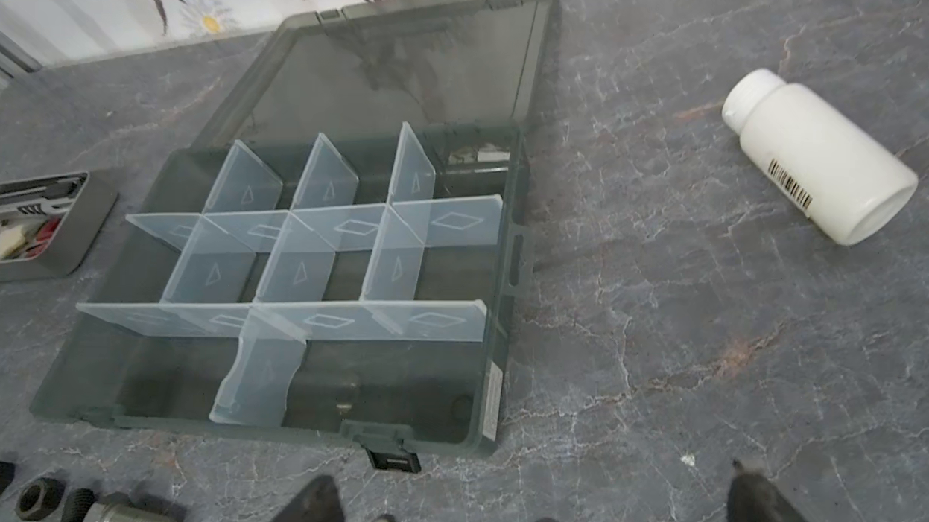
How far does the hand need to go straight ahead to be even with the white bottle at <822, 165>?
19.7cm.
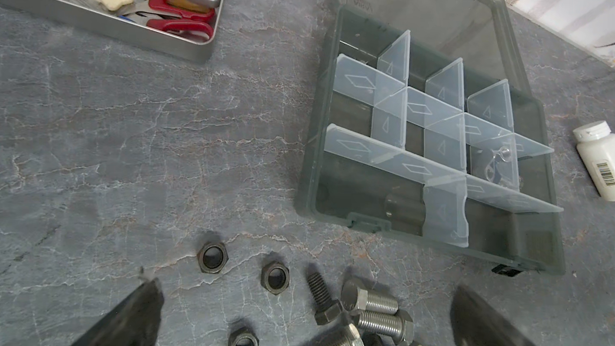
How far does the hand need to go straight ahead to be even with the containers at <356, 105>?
23.2cm.
